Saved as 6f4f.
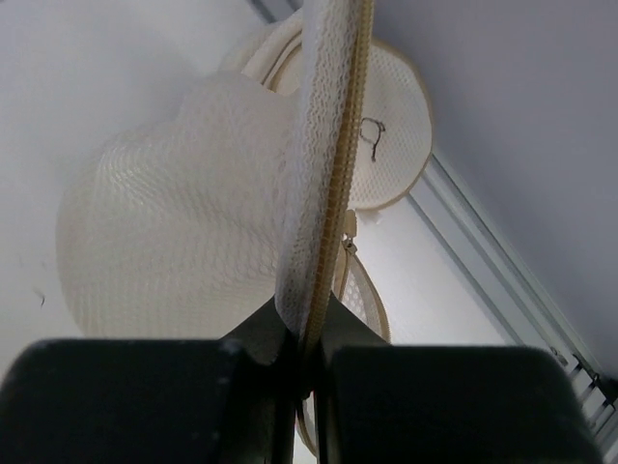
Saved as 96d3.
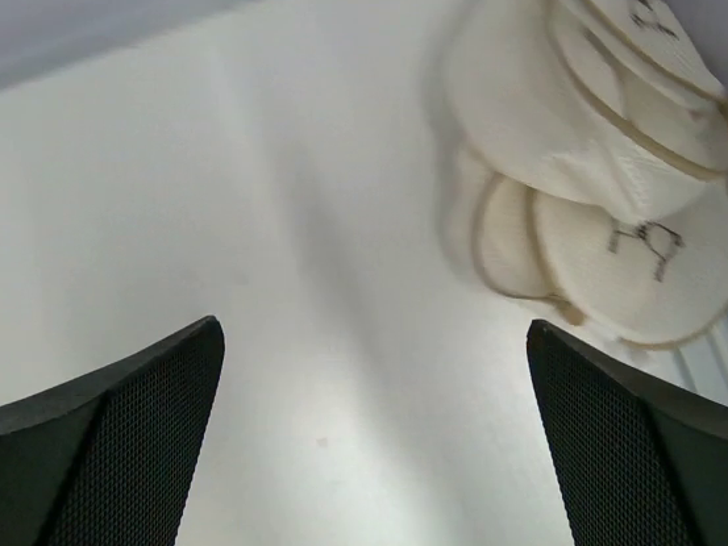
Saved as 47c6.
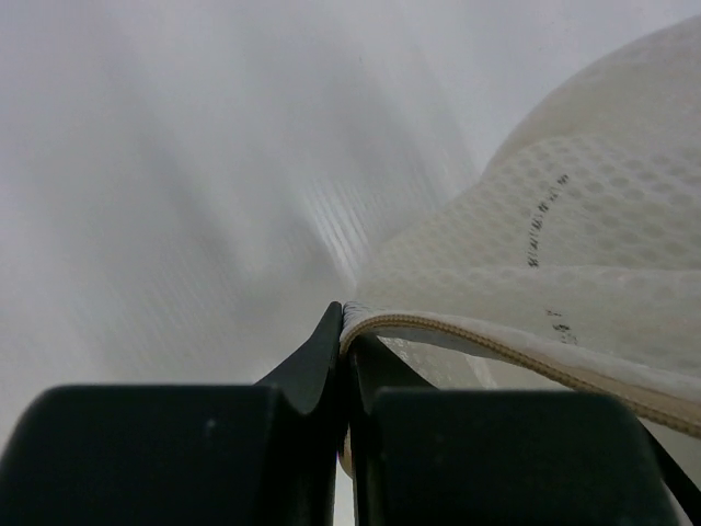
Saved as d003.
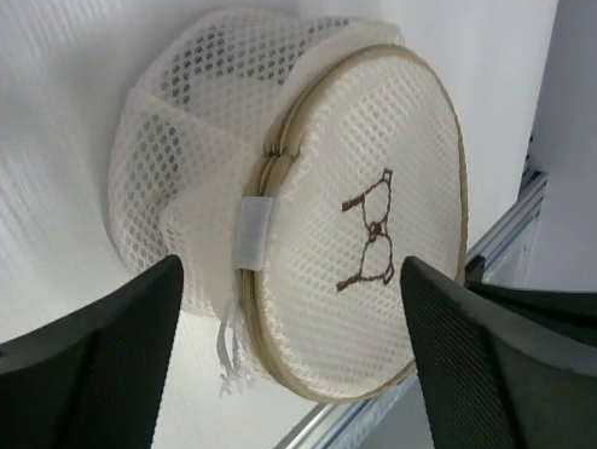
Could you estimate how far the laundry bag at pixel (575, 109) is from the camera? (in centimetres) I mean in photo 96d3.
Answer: Looks like 30.9cm.
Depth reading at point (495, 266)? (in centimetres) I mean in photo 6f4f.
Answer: 40.9cm.
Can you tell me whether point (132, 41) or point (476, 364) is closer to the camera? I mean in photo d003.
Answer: Point (476, 364) is the nearer one.
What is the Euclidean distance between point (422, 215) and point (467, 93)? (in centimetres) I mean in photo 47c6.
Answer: The distance is about 8.5cm.
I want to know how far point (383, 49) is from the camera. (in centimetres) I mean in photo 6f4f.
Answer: Its depth is about 34.6cm.
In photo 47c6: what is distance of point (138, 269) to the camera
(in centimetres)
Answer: That's 20.0cm.
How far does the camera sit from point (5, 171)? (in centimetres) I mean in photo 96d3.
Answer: About 36.1cm.
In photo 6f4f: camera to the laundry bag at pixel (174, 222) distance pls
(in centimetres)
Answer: Looks like 26.0cm.
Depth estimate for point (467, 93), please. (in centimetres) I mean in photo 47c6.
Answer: Point (467, 93) sits about 26.6cm away.
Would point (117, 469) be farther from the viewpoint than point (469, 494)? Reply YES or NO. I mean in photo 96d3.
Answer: NO
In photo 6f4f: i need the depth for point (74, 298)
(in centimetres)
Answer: About 28.5cm from the camera.
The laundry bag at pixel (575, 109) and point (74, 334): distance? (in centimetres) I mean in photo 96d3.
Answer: They're about 35.8cm apart.
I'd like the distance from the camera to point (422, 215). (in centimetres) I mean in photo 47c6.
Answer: Somewhere near 25.2cm.
